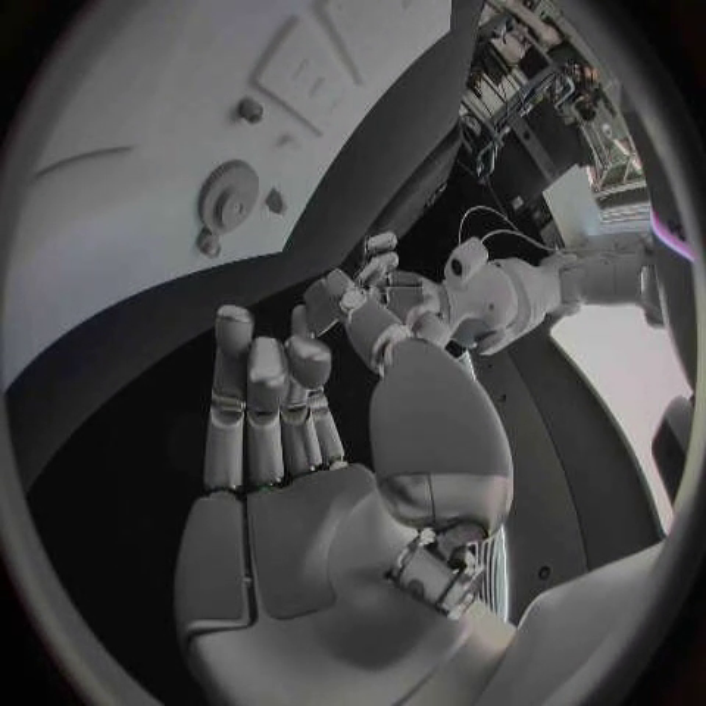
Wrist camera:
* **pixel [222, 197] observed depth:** 12.7 centimeters
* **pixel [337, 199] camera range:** 33.9 centimeters
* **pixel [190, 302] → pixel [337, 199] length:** 29.3 centimeters
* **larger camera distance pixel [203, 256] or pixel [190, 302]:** pixel [190, 302]
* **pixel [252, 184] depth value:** 14.5 centimeters
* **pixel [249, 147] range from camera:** 12.2 centimeters
